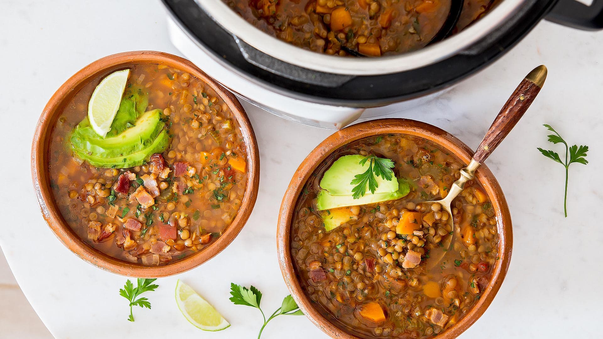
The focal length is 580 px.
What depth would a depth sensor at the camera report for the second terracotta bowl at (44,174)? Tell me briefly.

It's 0.415 metres away.

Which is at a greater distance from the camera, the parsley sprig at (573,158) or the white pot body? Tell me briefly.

The parsley sprig, I'd say.

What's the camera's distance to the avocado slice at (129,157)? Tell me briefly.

That's 0.413 metres.

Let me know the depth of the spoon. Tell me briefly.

Its depth is about 0.376 metres.

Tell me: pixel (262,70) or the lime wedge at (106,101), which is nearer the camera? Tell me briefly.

Should be pixel (262,70).

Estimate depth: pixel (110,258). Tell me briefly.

0.416 metres.

